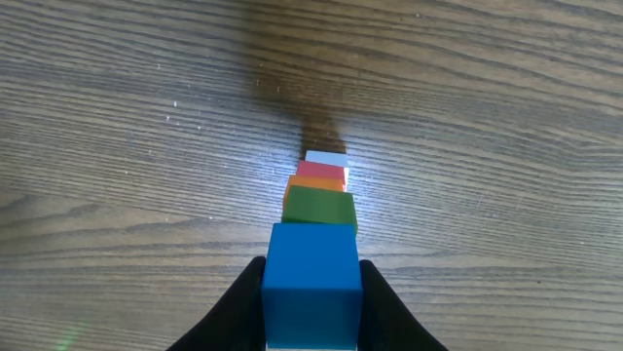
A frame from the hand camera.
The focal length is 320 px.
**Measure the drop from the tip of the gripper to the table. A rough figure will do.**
12cm

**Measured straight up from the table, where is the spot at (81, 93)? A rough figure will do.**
0cm

